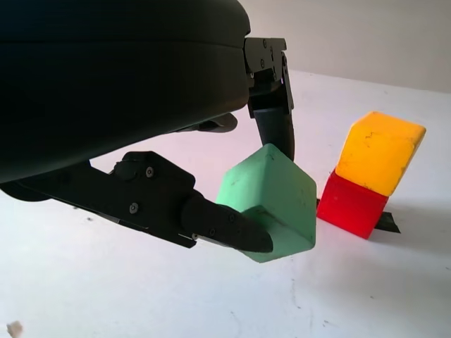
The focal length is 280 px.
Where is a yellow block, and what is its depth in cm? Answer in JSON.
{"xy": [382, 142], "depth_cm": 19.6}
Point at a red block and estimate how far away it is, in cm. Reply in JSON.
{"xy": [349, 205], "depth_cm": 22.7}
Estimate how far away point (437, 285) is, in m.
0.204
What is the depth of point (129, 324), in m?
0.170
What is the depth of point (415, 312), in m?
0.185
